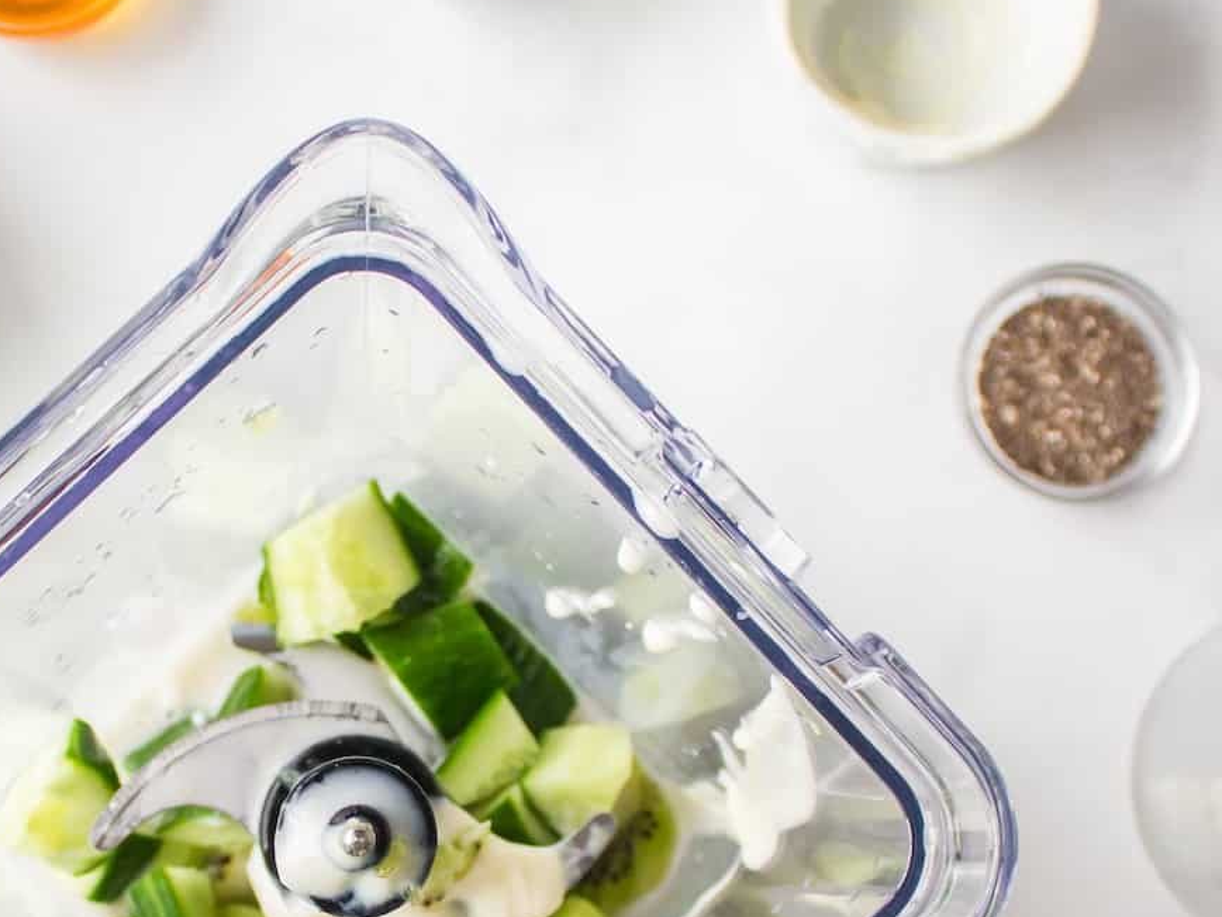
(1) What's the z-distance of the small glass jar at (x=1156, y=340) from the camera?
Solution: Roughly 735 millimetres from the viewpoint.
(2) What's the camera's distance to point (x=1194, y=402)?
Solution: Its depth is about 733 millimetres.
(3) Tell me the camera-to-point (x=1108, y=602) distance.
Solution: 732 millimetres from the camera.
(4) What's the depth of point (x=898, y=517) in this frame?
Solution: Approximately 732 millimetres.
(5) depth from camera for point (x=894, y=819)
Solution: I'd estimate 653 millimetres.
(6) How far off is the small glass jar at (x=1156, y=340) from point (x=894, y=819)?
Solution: I'd say 153 millimetres.
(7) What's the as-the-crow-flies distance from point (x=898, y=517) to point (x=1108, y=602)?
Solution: Roughly 52 millimetres in a straight line.
